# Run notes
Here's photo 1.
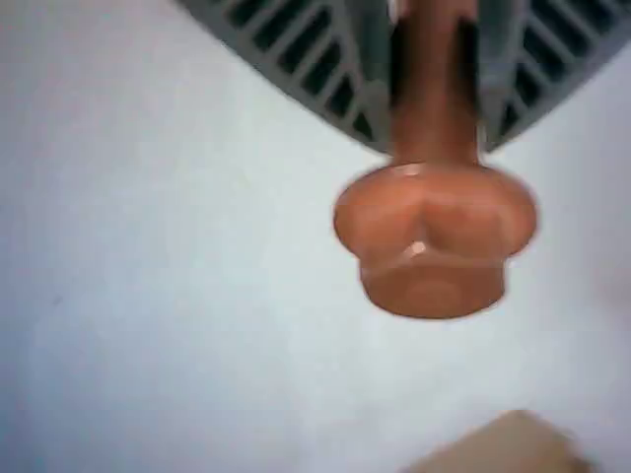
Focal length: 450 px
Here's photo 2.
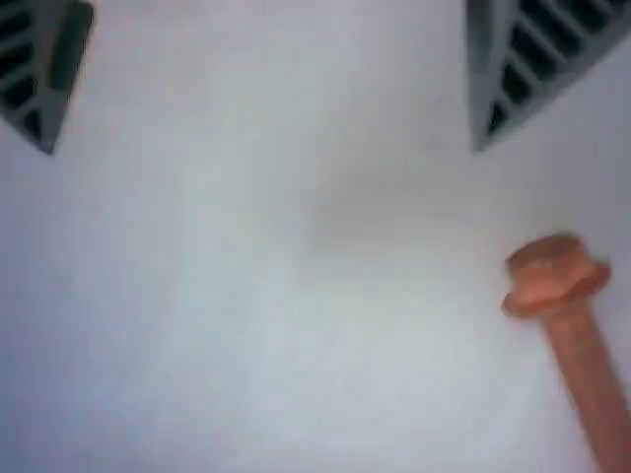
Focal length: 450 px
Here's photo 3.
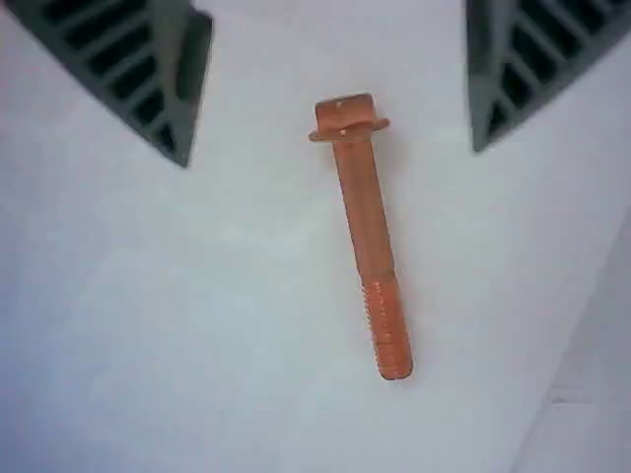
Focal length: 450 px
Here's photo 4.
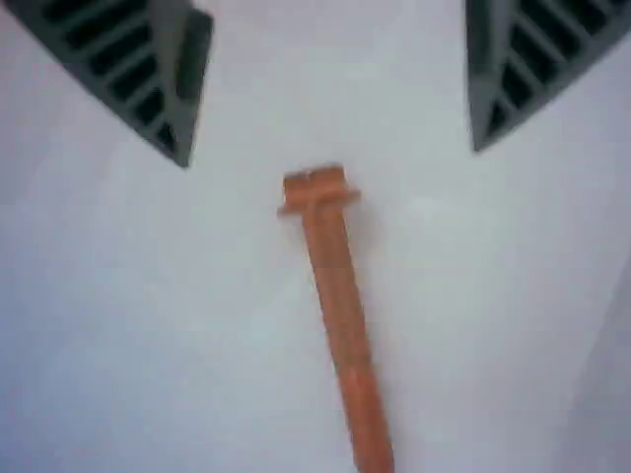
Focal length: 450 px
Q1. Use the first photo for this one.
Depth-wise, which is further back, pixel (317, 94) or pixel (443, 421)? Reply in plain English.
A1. Comparing pixel (443, 421) and pixel (317, 94), the more distant object is pixel (443, 421).

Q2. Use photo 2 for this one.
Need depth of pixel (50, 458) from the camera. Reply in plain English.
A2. The camera's distance to pixel (50, 458) comes out to 17.3 centimeters.

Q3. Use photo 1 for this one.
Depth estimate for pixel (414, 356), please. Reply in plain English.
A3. The camera's distance to pixel (414, 356) comes out to 19.9 centimeters.

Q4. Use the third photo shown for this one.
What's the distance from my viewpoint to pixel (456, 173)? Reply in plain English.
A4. From where the picture was taken, pixel (456, 173) is about 25.6 centimeters away.

